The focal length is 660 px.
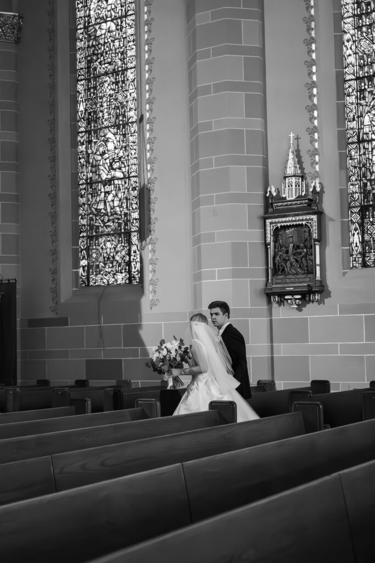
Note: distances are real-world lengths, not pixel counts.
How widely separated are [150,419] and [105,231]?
7212mm

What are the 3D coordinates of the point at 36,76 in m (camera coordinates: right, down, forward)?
(-2.56, -3.46, 11.16)

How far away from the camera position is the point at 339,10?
9109 mm

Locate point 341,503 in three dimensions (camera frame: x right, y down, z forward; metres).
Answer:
(0.57, 0.83, 2.45)

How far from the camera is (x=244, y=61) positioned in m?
9.14

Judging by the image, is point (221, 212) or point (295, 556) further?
point (221, 212)

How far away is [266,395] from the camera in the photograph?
581 cm

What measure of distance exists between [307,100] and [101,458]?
721 cm

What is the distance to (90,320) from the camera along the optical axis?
10312 millimetres

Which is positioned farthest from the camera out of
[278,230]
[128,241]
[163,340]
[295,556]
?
[128,241]

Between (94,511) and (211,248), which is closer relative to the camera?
(94,511)

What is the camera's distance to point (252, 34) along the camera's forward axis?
917 cm

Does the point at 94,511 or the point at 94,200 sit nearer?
the point at 94,511

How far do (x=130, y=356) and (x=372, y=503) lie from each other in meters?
7.42

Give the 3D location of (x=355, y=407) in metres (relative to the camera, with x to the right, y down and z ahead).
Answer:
(1.36, 1.02, 5.33)

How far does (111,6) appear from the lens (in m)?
10.9

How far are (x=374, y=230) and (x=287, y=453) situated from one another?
20.3ft

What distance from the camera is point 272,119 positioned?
909 cm

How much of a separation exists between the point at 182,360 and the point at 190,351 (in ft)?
0.38

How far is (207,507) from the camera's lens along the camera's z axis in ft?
8.65

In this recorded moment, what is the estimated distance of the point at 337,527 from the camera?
7.93ft

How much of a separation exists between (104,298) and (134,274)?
61 cm

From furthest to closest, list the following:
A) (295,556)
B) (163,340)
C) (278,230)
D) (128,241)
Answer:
(128,241) → (278,230) → (163,340) → (295,556)
